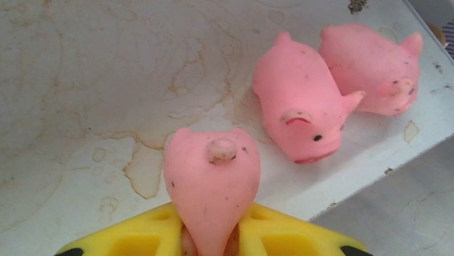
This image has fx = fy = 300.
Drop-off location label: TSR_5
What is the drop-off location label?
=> The drop-off location label is TSR_5.
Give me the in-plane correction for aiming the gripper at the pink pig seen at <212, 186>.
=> Shift it 0 mm to the right and 22 mm up.
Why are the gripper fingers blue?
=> They aren't blue; they're yellow.
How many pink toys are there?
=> Three.
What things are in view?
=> Pink pig toys, yellow gripper fingers, and a stained pale surface.
